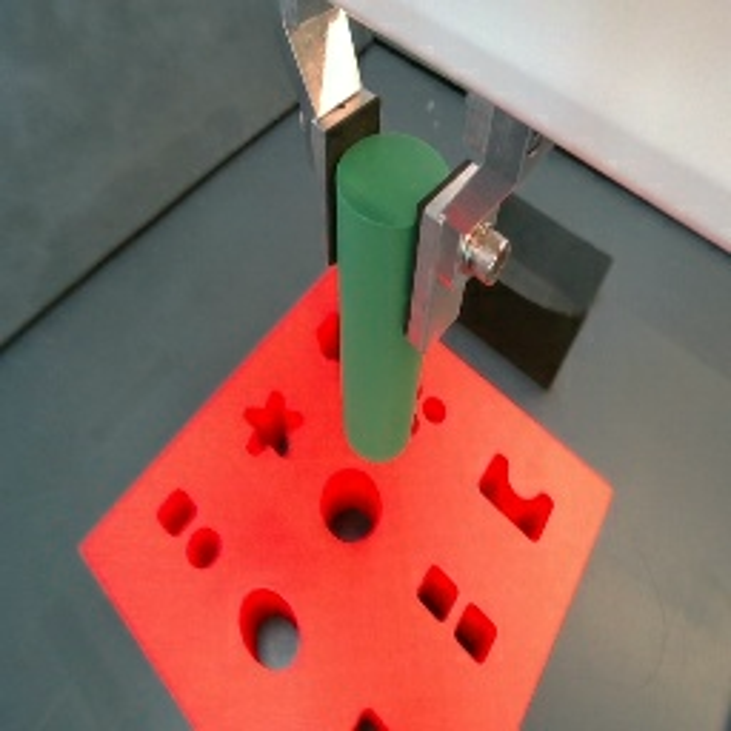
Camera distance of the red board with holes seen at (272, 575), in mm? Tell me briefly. Measured from the camera, the red board with holes seen at (272, 575) is 249 millimetres away.
